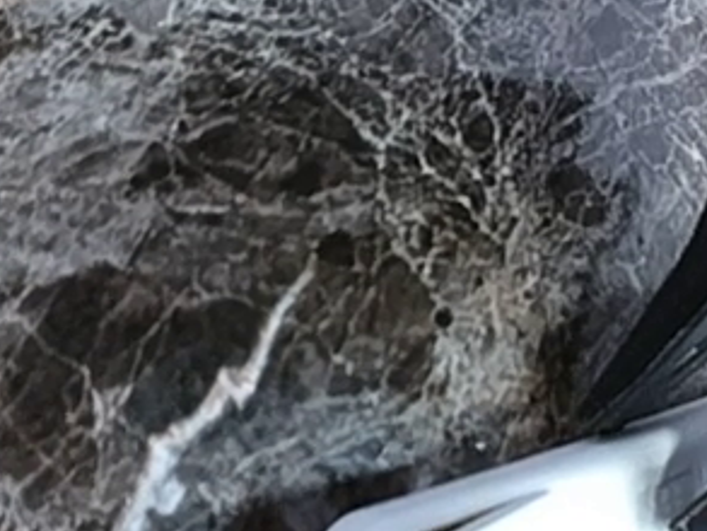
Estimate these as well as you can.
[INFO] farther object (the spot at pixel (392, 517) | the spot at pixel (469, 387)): spot at pixel (469, 387)
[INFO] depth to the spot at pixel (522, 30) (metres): 0.148
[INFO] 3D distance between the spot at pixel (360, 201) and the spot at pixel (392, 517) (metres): 0.047
